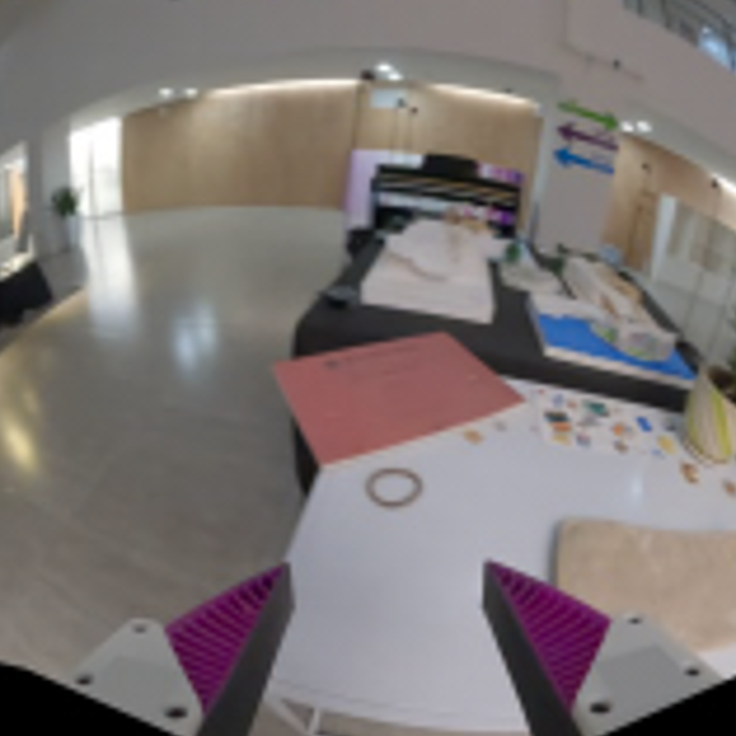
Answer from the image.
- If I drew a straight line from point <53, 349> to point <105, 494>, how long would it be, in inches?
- Around 64.1 inches.
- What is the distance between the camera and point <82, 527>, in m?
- Around 1.197 meters.
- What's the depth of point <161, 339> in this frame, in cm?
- Around 235.5 centimeters.
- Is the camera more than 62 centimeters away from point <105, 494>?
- Yes.
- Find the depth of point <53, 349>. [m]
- Around 2.261 meters.
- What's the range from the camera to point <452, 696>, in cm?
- Around 29.0 centimeters.
